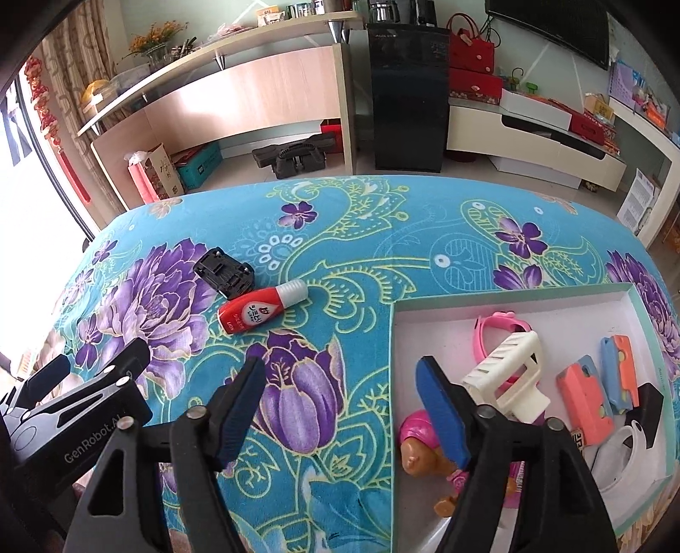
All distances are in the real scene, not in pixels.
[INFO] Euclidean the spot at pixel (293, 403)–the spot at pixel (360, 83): 1.418 metres
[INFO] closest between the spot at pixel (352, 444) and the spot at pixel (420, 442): The spot at pixel (420, 442)
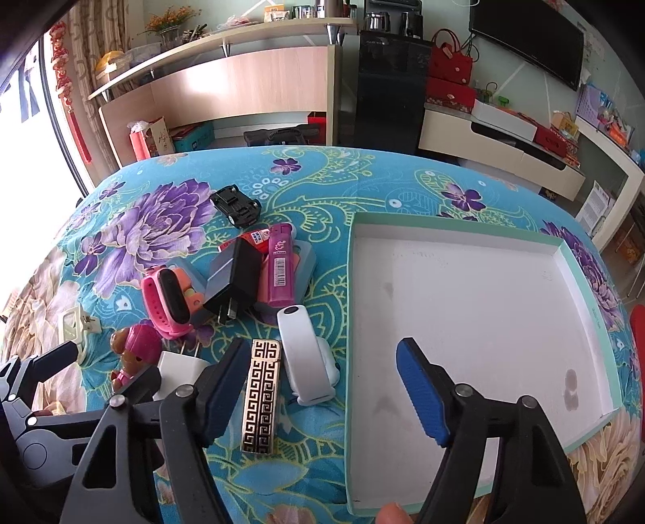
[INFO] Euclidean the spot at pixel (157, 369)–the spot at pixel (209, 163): 0.337 metres
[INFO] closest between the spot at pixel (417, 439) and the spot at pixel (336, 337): The spot at pixel (417, 439)
